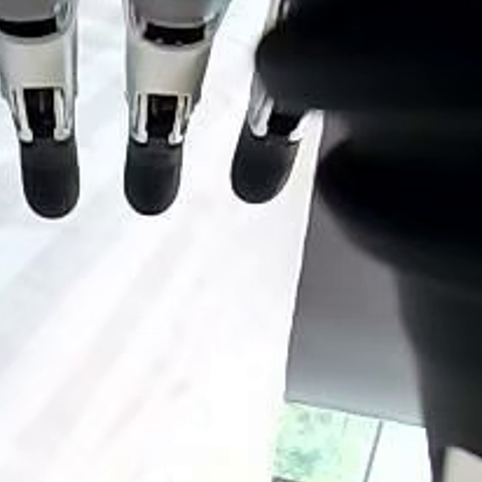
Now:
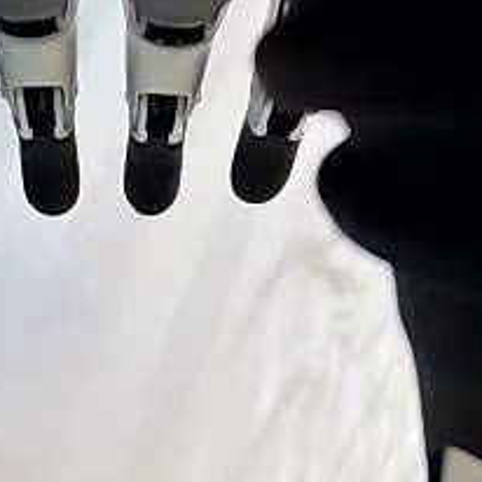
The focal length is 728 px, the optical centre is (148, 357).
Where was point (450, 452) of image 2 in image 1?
on the gripper
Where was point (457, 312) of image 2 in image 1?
on the gripper
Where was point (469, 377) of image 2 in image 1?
on the gripper
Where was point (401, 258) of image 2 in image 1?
on the gripper
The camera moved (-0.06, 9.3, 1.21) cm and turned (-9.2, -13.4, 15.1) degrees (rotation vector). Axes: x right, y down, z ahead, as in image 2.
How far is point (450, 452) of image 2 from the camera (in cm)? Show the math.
In image 1: it moves with the camera, so can't triangulate
Estimated depth ≈ 7.2 cm
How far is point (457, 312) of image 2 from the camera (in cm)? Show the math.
In image 1: it moves with the camera, so can't triangulate
Estimated depth ≈ 6.2 cm
